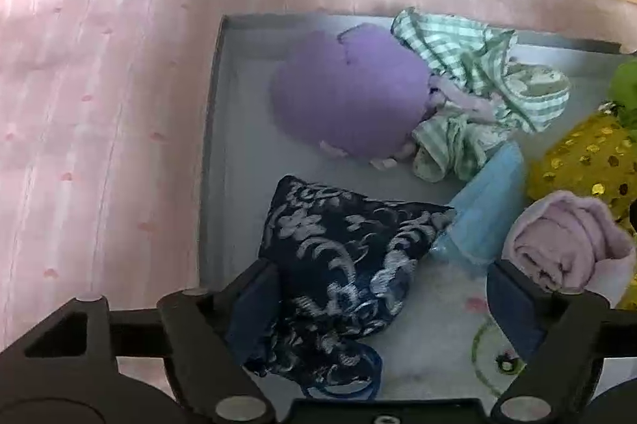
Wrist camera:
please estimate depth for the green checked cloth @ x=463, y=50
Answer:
About 23.5cm.
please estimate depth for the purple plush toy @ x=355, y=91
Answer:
About 23.3cm.
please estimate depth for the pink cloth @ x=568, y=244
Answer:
About 19.2cm.
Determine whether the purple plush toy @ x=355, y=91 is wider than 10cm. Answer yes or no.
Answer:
No.
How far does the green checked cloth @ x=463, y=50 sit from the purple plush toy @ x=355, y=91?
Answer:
About 5.7cm.
